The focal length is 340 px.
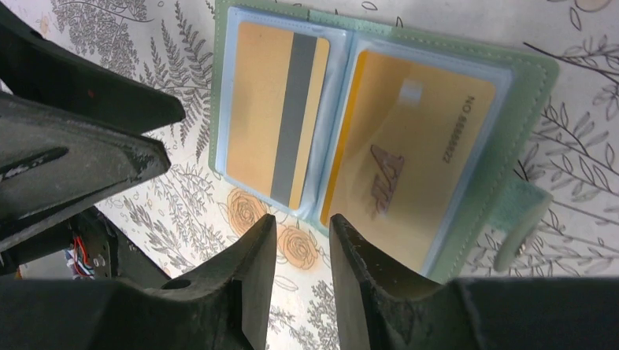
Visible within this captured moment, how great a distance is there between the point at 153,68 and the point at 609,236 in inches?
10.37

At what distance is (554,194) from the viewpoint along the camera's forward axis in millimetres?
120

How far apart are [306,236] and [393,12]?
0.120 metres

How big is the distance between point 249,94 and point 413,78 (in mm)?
86

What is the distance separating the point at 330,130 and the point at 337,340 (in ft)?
0.416

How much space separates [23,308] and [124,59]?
0.900ft

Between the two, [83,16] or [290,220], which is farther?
[83,16]

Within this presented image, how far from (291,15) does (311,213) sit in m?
0.097

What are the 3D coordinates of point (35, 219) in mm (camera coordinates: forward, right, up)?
(134, -110, -18)

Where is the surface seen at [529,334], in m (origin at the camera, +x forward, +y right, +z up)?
(0.031, 0.020, -0.015)

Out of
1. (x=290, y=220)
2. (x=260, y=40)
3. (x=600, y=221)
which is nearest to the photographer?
(x=600, y=221)

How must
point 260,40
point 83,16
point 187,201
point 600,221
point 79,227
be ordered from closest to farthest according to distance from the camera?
point 600,221, point 260,40, point 187,201, point 83,16, point 79,227

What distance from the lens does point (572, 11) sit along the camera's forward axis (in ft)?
0.349

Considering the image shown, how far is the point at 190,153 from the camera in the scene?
0.783 ft

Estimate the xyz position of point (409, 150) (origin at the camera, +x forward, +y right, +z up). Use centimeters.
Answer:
(13.4, 3.9, 1.0)

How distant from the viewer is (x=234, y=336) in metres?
0.064

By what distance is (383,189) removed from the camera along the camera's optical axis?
14.6 cm

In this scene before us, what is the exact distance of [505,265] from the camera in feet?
0.444

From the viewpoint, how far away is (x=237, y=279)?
0.077 m

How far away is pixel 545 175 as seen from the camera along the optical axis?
121 mm

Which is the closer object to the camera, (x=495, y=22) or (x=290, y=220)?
(x=495, y=22)

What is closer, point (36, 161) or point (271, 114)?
point (36, 161)

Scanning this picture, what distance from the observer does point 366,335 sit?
0.060 m
